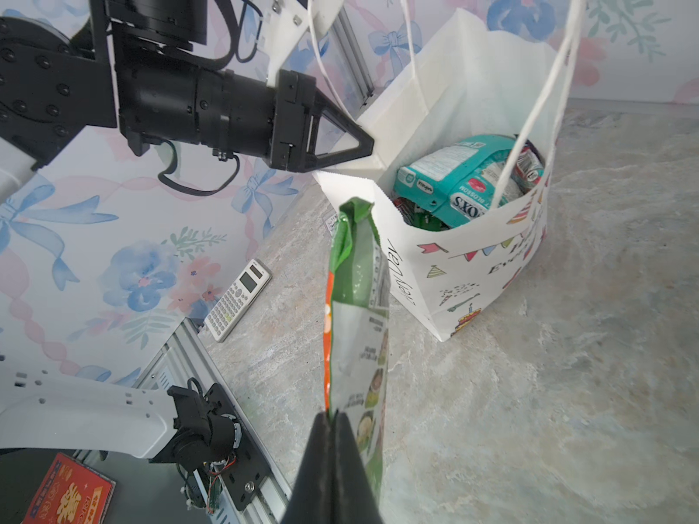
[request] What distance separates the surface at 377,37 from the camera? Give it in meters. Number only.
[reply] 0.672
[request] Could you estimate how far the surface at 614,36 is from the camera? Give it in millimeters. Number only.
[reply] 436
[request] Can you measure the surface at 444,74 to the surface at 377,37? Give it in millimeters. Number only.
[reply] 478
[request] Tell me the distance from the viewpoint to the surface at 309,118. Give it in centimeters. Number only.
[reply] 23.8
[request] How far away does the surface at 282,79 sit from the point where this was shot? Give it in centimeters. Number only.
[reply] 21.0
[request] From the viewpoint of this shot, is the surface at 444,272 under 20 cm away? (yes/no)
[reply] No
